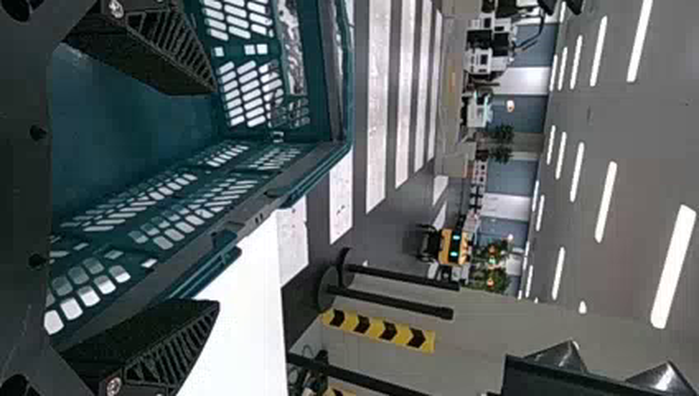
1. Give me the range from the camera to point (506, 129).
About 1288.0cm.
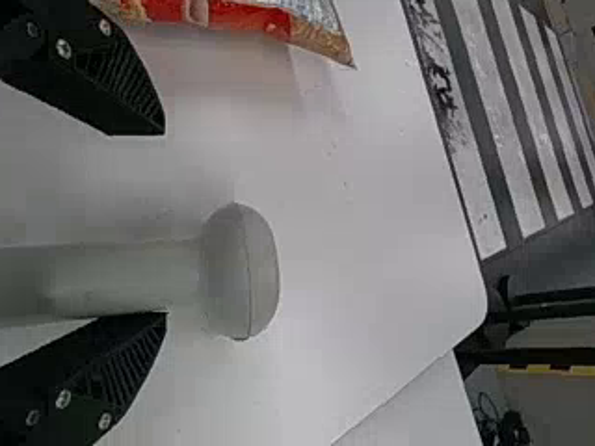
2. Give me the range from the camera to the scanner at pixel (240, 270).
About 17.7cm.
